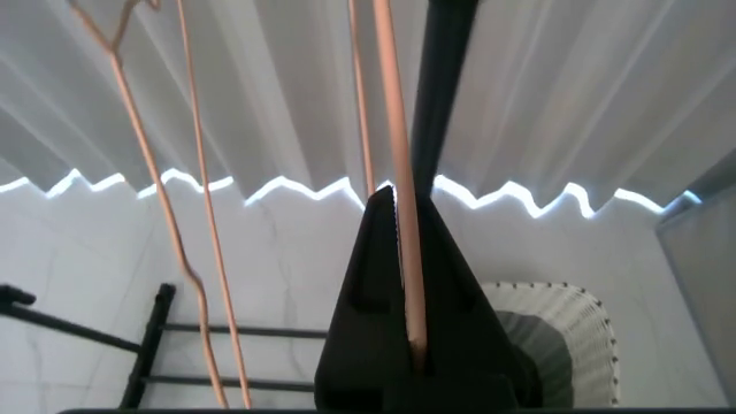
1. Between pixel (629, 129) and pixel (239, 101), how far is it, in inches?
About 41.1 in.
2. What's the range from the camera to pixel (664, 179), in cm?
Estimated at 113.8 cm.
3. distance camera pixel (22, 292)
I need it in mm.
Its depth is about 702 mm.
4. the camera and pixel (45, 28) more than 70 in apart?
no
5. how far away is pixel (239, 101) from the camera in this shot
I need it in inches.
Roughly 39.5 in.
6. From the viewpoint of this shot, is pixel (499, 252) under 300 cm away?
yes
